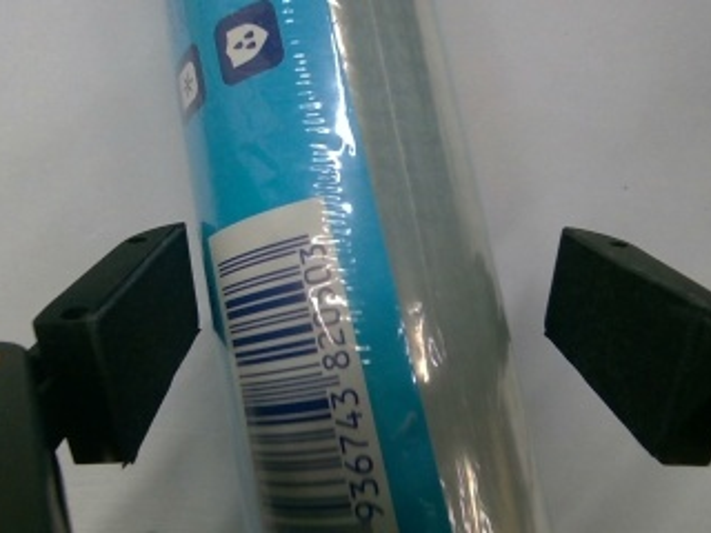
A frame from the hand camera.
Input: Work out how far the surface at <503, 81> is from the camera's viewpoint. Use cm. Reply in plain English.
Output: The distance from the camera to the surface at <503, 81> is 14.0 cm.
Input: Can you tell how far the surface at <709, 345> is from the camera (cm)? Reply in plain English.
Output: Looking through the camera, the surface at <709, 345> is about 6.9 cm away.
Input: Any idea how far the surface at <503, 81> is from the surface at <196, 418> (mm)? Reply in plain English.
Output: As the crow flies, the surface at <503, 81> to the surface at <196, 418> is 129 mm.
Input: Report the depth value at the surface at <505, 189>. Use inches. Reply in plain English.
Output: Measured from the camera, the surface at <505, 189> is 5.4 in away.
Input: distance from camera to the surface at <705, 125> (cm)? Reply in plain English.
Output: The camera is separated from the surface at <705, 125> by 14.2 cm.
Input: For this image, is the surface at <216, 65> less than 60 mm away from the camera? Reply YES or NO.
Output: NO
